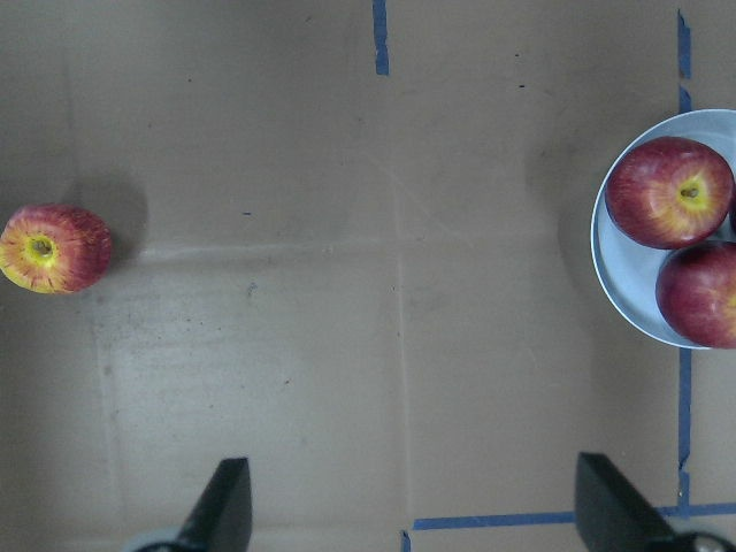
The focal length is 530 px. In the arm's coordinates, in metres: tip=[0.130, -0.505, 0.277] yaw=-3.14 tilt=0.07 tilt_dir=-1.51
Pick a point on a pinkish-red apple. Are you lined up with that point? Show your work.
Pinkish-red apple: pixel (671, 186)
Spot straight below the gripper: (390, 337)
Error right in the picture: about 0.186 m
Error up in the picture: about 0.108 m
Picture right, in the arm's axes = (cos(yaw), sin(yaw)) = (cos(-3.14), sin(-3.14)) = (-1.000, -0.002)
Picture up, in the arm's axes = (-sin(yaw), cos(yaw)) = (0.002, -1.000)
Move = error right * picture right + error up * picture up = 0.186 * (-1.000, -0.002) + 0.108 * (0.002, -1.000) = (-0.186, -0.108) m
New position = tip + move = (0.130, -0.505) + (-0.186, -0.108) = (-0.056, -0.613) m
Length of the move = sqrt((-0.186)^2 + (-0.108)^2) = 0.215 m
Lined up (within 0.02 m)? 0.215 >= 0.02, so no
